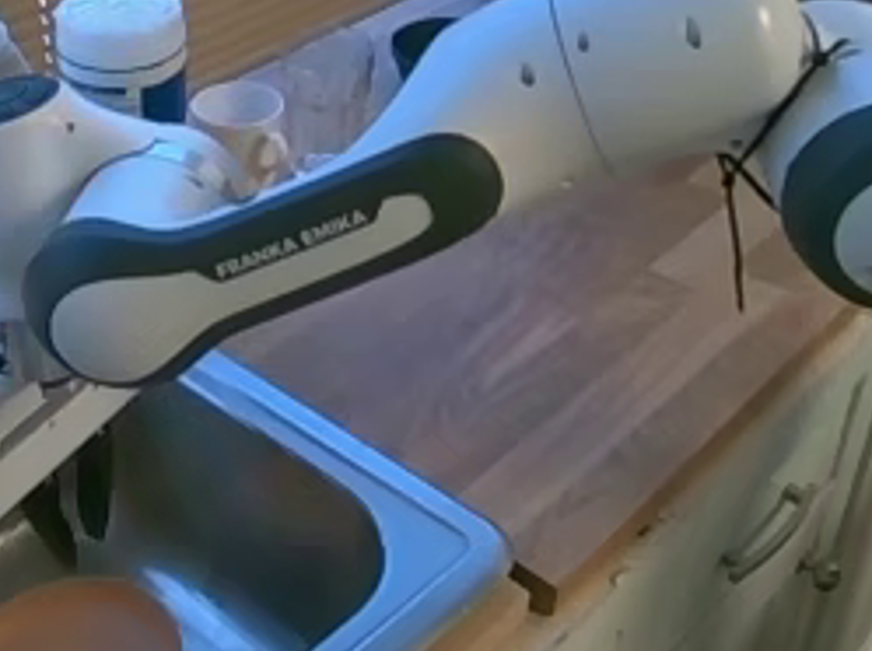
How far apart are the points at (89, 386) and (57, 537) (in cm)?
11.3
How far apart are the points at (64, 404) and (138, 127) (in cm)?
20.1
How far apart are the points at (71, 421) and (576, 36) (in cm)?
41.9
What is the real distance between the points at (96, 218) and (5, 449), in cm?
19.9
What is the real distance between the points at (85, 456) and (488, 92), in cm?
41.0
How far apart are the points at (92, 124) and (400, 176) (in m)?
0.203
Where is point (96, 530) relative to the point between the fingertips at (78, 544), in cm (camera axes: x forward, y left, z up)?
0.0, -1.2, 1.0
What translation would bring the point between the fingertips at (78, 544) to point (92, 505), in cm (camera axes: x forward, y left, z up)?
-1.1, -1.1, 3.0
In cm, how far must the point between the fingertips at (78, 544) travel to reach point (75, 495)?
3.6
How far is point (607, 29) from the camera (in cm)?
69.5
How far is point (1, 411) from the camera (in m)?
0.851
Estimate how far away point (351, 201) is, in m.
0.697
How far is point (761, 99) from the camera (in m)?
0.701
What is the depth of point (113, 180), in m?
0.787
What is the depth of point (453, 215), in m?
0.700
